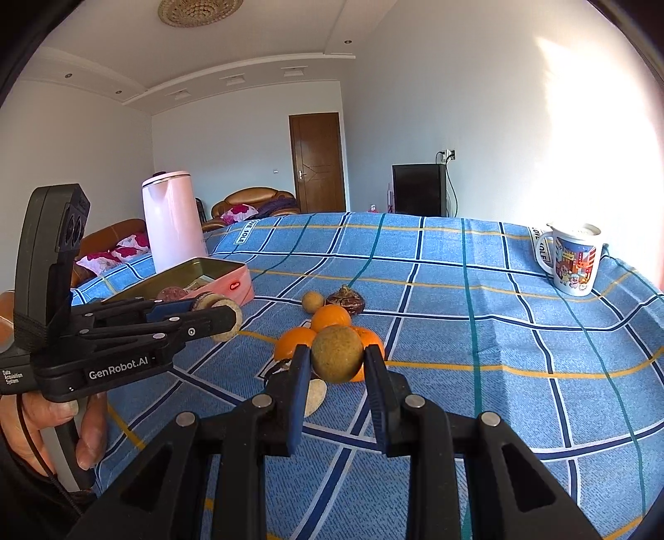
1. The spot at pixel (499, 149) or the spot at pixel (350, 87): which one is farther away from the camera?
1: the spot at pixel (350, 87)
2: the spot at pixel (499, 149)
1
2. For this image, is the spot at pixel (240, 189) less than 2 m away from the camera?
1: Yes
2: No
2
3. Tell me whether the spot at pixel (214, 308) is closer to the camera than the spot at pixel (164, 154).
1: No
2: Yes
2
